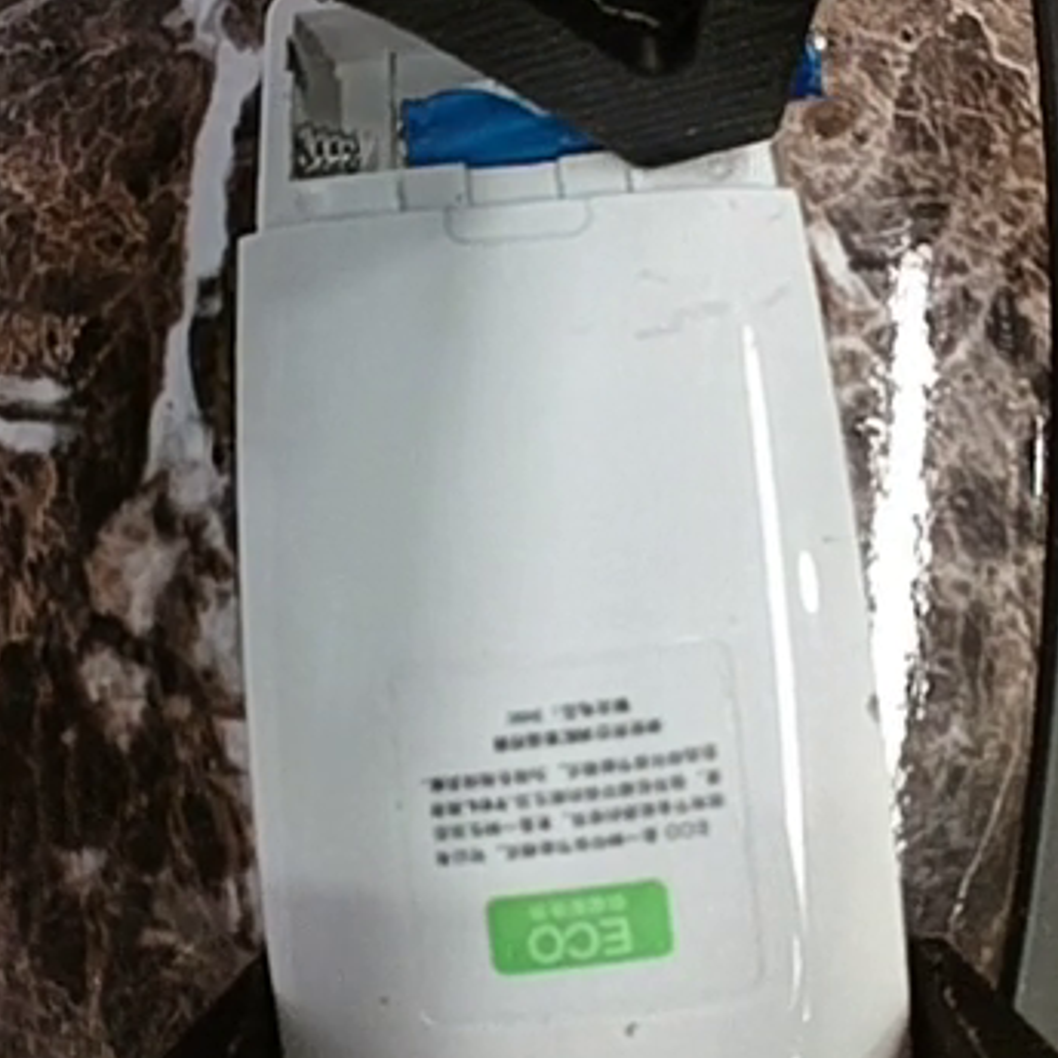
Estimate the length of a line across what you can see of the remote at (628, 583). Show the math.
Physical size ≈ 5.4 cm
Endpoints: (242, 610), (859, 568)
Size in pixels = √((859 − 242)² + (610 − 568)²) = 618 px
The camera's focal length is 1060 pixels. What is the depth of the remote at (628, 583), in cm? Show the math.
Depth = focal length × physical size / size in pixels = 1060 × 5.4 / 618 = 9.3 cm
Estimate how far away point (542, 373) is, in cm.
9.3
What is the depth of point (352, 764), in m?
0.084
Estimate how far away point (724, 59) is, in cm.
8.4
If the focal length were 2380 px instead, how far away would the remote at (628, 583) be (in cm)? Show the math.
Depth = focal length × physical size / size in pixels = 2380 × 5.4 / 618 = 20.8 cm
